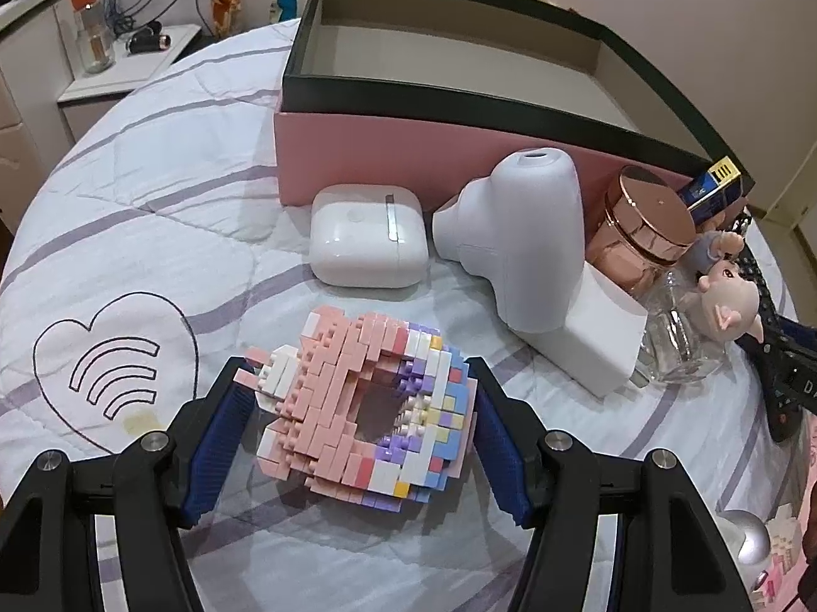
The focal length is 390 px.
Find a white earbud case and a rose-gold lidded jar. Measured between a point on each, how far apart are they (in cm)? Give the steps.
White earbud case: pixel (366, 244), depth ~ 13.3 cm
Rose-gold lidded jar: pixel (646, 228), depth ~ 11.5 cm
Gap in the image plane ~ 10.6 cm
Depth gap = 13.3 - 11.5 = 1.8 cm
Total distance = sqrt(gap in the image plane**2 + depth gap**2) = sqrt(10.6**2 + 1.8**2) = 10.8 cm
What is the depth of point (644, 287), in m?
0.13
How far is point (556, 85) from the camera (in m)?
0.27
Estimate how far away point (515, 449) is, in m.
0.07
